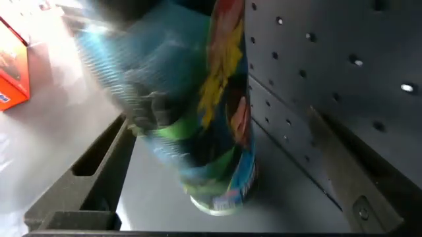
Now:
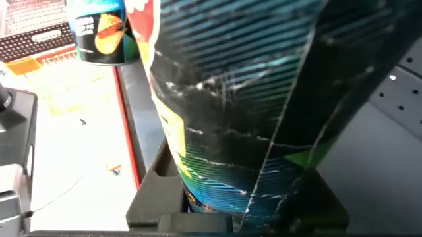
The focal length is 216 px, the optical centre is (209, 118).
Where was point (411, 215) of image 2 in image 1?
out of view
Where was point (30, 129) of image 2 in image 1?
out of view
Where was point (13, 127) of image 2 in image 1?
out of view
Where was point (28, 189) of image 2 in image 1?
out of view
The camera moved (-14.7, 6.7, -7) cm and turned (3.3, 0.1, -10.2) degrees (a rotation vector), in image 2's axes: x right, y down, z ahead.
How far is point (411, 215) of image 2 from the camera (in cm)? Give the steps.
Match in image 1: out of view, so can't triangulate
Depth ~ 20.8 cm
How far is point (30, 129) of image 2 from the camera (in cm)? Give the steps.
Match in image 1: out of view, so can't triangulate
Depth ~ 40.7 cm
